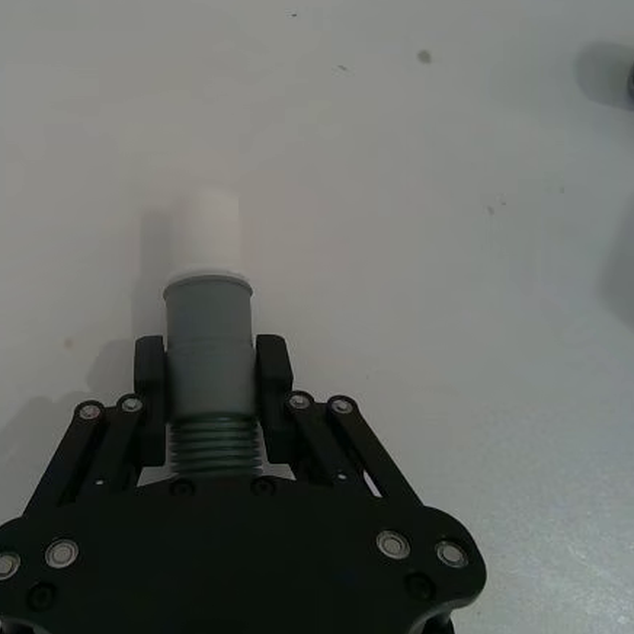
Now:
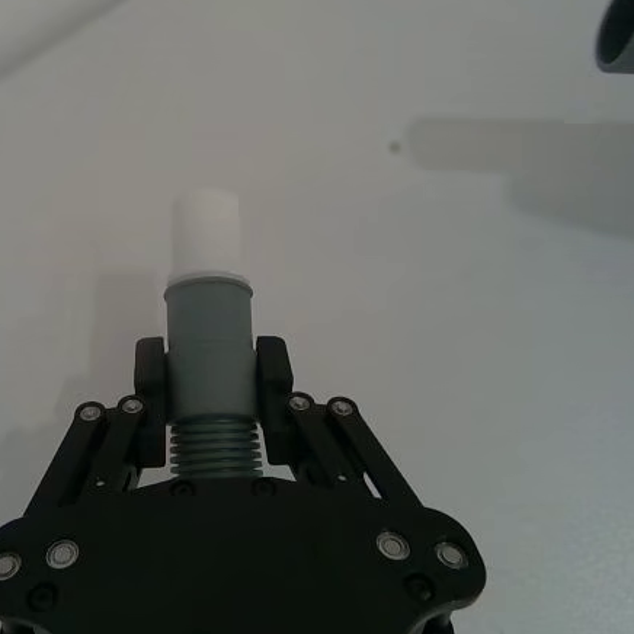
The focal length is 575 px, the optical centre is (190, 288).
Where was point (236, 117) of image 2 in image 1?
[245, 27]
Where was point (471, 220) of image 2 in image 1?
[498, 168]
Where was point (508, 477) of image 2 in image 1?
[513, 452]
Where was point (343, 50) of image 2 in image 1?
out of view
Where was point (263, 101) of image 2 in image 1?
[278, 12]
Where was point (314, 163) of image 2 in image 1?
[329, 88]
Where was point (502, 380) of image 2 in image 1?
[516, 346]
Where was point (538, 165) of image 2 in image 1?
[577, 115]
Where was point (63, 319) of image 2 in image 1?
[27, 235]
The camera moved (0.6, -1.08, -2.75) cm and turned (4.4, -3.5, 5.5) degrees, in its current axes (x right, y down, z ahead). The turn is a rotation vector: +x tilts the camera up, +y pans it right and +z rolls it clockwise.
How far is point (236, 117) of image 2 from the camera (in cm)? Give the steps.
In image 1: (245, 27)
Lens distortion: small
Corrected for the turn = (245, 27) rotated by (-4.4, 3.5, -5.5) degrees = (256, 71)
Shift in y = 71 − 117 = -46 px
Pixels from centre = 71 − 288 = -217 px
Depth = (focal length × move down − pixels from centre × move ahead) ÷ shift = (575 × (-1.08) − (-217) × (-2.75)) ÷ (-46) = (-621 − 596.75) ÷ (-46) = -1217.75 ÷ (-46) = 26.5 cm
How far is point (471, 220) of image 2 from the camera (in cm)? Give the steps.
In image 1: (498, 168)
Lens distortion: small
Corrected for the turn = (498, 168) rotated by (-4.4, 3.5, -5.5) degrees = (528, 179)
Shift in x = 528 − 471 = 57 px
Pixels from centre = 528 − 190 = 338 px
Depth = (focal length × move right − pixels from centre × move ahead) ÷ shift = (575 × 0.6 − 338 × (-2.75)) ÷ 57 = (345 − (-929.5)) ÷ 57 = 1274.5 ÷ 57 = 22.4 cm
